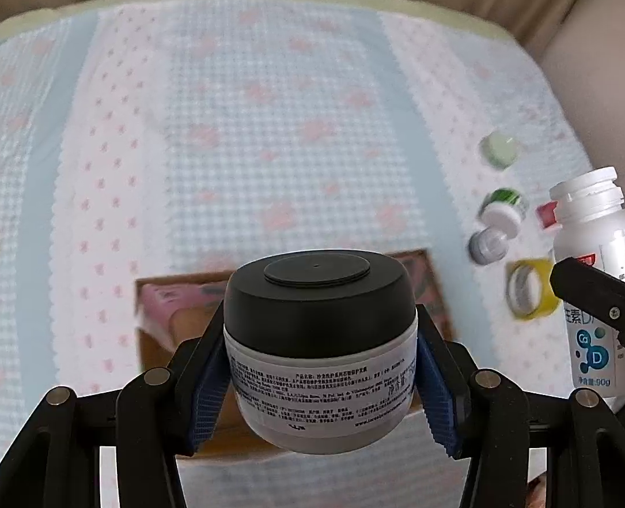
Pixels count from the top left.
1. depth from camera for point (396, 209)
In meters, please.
0.512 m
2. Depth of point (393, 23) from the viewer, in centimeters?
64.1 cm
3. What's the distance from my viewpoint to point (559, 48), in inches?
30.5 in
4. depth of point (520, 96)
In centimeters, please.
67.5 cm
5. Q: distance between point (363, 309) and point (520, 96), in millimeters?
852 mm
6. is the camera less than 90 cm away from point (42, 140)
yes
